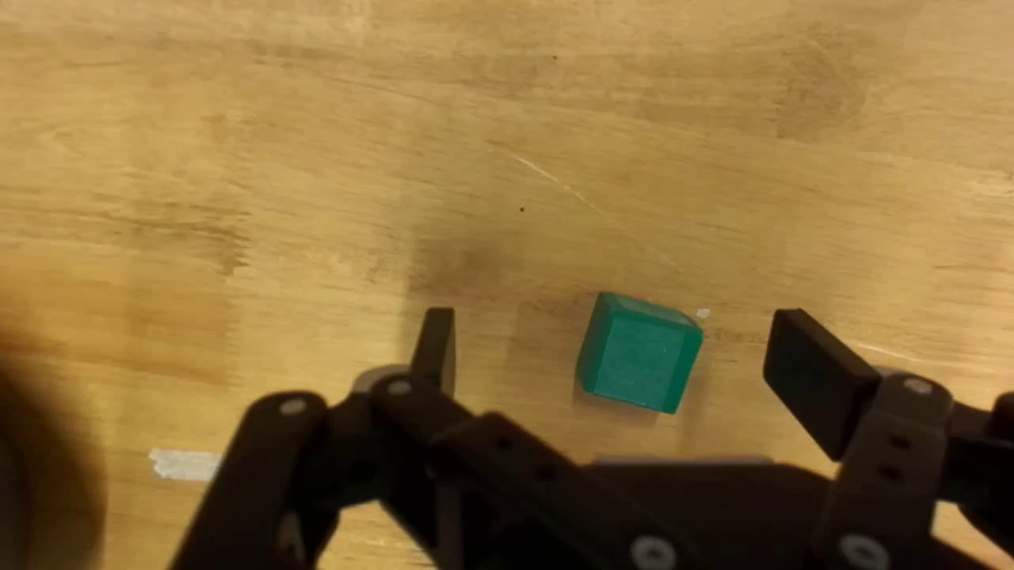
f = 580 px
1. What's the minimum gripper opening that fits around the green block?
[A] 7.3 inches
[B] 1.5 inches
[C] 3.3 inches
[B] 1.5 inches
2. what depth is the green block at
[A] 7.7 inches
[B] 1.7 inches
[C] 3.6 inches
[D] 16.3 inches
[A] 7.7 inches
